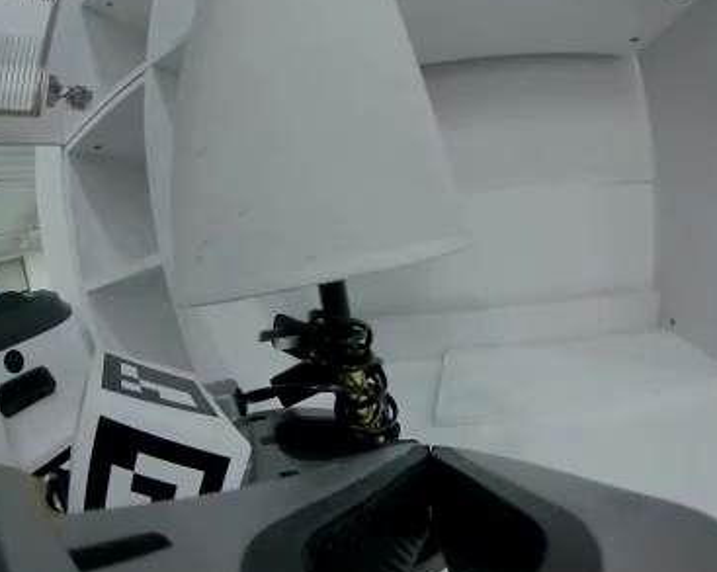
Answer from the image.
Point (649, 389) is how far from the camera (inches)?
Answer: Approx. 10.0 inches.
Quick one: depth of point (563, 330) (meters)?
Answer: Approx. 0.451 meters.
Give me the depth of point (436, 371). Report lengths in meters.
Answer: Approx. 0.482 meters.
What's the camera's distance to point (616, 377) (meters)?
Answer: Approx. 0.303 meters.
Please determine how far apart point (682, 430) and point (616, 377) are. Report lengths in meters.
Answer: Approx. 0.129 meters.
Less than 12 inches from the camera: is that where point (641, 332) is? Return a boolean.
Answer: False
